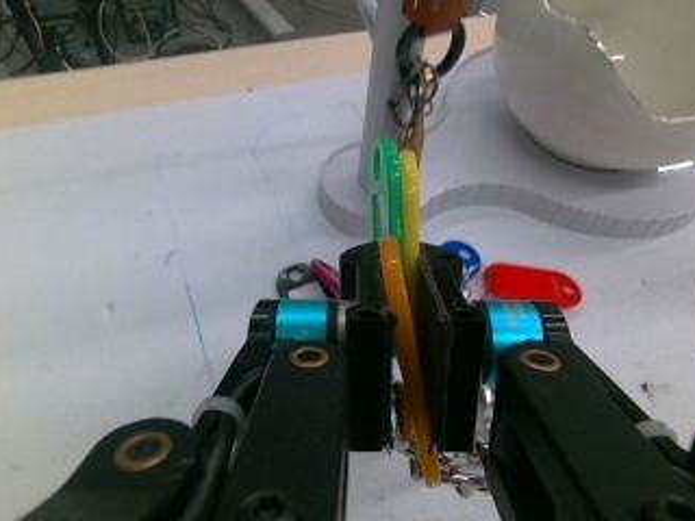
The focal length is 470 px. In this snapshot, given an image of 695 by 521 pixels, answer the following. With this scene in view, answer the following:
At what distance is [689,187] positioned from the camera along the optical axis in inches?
10.19

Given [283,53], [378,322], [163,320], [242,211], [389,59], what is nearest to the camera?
[378,322]

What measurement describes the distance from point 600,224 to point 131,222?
240mm

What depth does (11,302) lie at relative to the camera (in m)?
0.20

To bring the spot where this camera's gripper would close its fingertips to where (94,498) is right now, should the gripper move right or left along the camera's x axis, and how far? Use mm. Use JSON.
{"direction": "left", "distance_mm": 36}

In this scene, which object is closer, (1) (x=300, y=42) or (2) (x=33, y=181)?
(2) (x=33, y=181)

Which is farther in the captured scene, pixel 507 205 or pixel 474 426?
pixel 507 205

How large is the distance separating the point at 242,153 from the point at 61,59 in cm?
126.4

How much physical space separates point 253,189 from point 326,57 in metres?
0.17

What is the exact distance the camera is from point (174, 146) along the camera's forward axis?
26.5cm

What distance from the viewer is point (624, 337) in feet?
0.71

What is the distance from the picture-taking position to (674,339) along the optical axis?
216 millimetres

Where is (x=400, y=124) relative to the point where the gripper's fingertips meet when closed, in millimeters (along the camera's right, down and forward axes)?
(11, -63, 79)

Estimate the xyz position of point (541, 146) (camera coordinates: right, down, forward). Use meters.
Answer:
(0.108, -0.064, 0.261)

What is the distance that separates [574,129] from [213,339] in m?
0.19

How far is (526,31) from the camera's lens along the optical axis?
215mm

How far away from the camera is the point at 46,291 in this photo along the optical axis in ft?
0.68

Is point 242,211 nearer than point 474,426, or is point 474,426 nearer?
point 474,426

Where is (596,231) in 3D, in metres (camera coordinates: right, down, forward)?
(0.132, -0.016, 0.248)

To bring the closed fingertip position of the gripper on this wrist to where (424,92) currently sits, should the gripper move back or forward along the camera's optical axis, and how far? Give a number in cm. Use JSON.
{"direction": "forward", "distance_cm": 6.3}

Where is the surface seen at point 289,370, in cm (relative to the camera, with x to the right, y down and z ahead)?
(-0.8, 1.5, 6.6)

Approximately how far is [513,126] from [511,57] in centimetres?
5.3

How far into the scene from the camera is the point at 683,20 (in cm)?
25.4

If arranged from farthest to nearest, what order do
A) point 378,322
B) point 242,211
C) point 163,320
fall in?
point 242,211, point 163,320, point 378,322

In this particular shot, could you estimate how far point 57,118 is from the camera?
29.7 centimetres

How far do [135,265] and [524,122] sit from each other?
0.21m

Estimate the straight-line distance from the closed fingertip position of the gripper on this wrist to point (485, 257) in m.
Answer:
0.14
